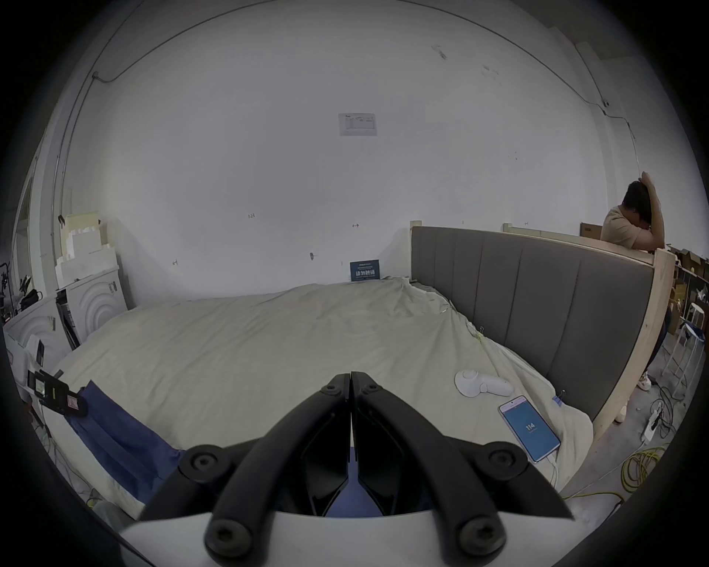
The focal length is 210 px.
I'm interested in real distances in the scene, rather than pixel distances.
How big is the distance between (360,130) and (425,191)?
1.827ft

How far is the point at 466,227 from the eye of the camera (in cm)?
129.3

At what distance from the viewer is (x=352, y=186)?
1135 millimetres

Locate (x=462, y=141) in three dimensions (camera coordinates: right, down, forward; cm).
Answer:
(74.9, -99.5, 111.5)

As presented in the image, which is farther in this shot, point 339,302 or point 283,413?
point 339,302

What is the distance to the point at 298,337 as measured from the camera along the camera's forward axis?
0.65 metres

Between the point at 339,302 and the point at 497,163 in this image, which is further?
the point at 497,163

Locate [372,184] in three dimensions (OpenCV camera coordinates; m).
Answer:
(0.103, -0.587, 1.145)

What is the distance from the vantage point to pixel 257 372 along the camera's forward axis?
48.5 cm

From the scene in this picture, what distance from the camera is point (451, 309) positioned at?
2.195 ft

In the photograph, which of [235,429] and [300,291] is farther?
[300,291]

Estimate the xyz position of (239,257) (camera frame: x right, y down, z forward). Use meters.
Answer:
(-0.705, -0.160, 1.150)

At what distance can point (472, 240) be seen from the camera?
23.20 inches

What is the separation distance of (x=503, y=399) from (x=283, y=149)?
1435 mm

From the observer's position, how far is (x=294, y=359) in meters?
0.54

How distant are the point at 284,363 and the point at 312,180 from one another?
989 mm

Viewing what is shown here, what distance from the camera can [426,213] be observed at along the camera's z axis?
1.23 m

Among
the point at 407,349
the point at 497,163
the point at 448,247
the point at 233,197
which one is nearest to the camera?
the point at 407,349

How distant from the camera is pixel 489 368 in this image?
0.41 meters

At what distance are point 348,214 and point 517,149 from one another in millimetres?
1570

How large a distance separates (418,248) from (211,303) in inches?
46.85

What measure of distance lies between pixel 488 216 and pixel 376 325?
1265mm

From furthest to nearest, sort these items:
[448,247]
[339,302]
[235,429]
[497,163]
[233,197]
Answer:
[497,163] > [233,197] > [339,302] > [448,247] > [235,429]
